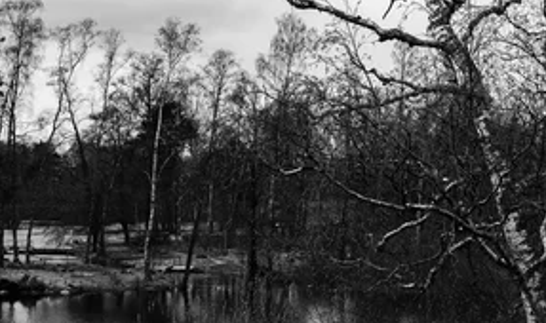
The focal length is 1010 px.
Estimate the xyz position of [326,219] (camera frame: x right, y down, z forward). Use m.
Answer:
(0.57, 0.62, 10.78)

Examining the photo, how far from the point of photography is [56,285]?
46.9 metres

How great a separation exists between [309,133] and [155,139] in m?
44.7

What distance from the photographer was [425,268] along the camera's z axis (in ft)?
39.2

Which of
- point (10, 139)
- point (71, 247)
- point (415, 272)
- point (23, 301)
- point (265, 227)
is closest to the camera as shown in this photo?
point (415, 272)

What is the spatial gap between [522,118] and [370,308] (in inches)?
177

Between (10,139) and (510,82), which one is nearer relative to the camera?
(510,82)

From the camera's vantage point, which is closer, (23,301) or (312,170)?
(312,170)

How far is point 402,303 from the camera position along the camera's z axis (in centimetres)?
1340

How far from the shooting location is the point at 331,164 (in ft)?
32.3

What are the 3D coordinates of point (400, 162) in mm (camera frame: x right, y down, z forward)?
(1187, 8, 9383)

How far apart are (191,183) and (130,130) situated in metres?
10.8

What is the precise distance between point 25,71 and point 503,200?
152 feet

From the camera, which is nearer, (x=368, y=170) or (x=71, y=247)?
(x=368, y=170)

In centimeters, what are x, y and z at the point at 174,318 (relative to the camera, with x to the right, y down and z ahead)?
(-337, 540, 3519)

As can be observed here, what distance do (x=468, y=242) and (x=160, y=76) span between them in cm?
4216

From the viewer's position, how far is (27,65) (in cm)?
5326

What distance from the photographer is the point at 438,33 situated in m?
9.93

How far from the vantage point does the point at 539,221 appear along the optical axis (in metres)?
10.7

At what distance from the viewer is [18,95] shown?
2132 inches

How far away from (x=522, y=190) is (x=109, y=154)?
5087 cm

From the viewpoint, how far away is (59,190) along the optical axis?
211 feet

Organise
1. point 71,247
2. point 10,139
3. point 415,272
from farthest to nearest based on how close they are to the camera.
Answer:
1. point 71,247
2. point 10,139
3. point 415,272
